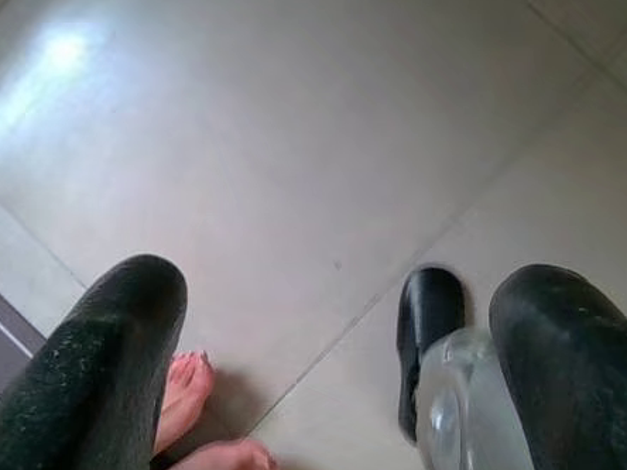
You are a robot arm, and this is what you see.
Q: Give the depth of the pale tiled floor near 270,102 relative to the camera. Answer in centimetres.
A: 69.0 cm from the camera.
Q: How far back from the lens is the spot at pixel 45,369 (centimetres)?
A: Depth: 6.3 cm.
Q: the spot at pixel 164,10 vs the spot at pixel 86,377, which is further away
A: the spot at pixel 164,10
